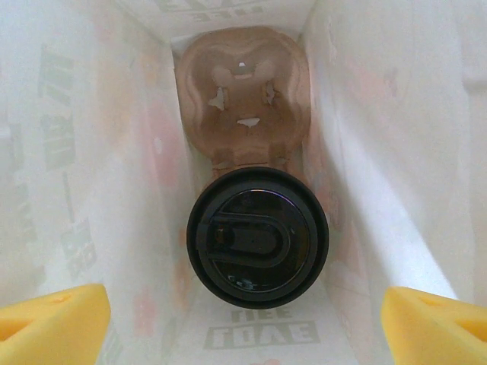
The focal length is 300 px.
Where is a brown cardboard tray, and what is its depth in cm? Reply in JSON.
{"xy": [243, 99], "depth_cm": 26.0}
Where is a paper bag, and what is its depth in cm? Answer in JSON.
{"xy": [62, 152], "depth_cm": 11.4}
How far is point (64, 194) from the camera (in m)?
0.114
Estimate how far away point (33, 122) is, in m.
0.101
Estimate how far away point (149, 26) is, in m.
0.198
